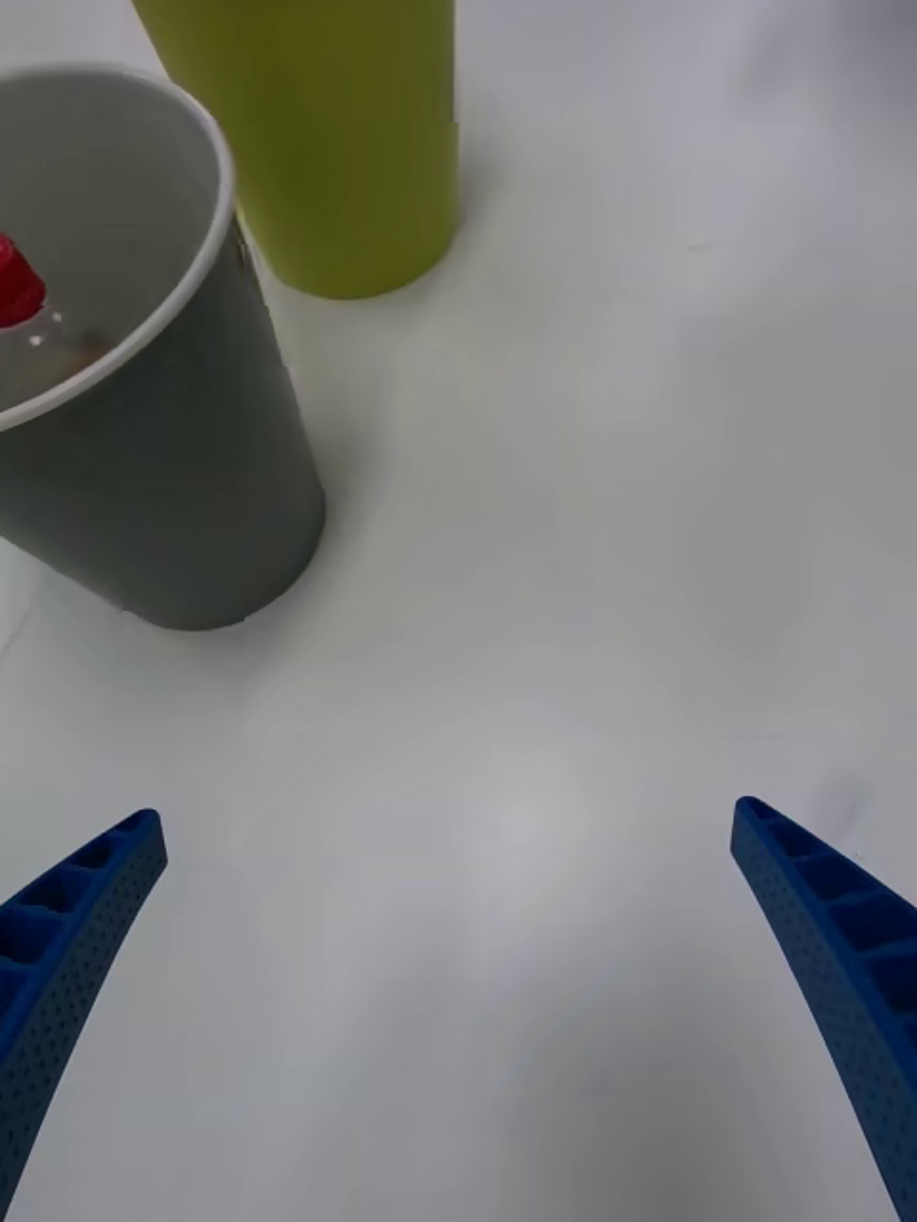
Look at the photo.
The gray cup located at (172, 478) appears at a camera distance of 32.4 cm.
